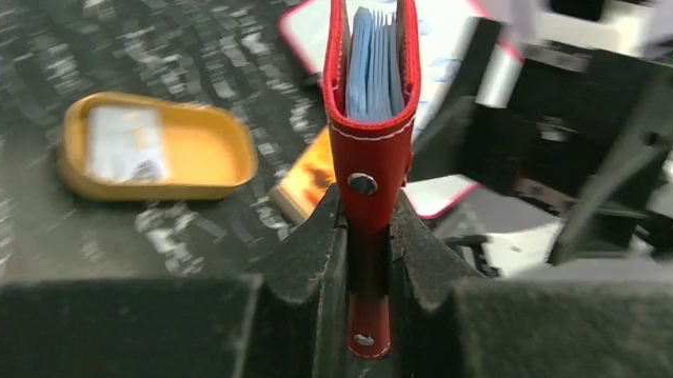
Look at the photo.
The real-world length of the orange oval tray comes to approximately 199 millimeters.
Of the orange oval tray and the card holder, the one farther from the camera is the orange oval tray.
Along the camera's viewing axis, the credit cards is 453 millimeters out.
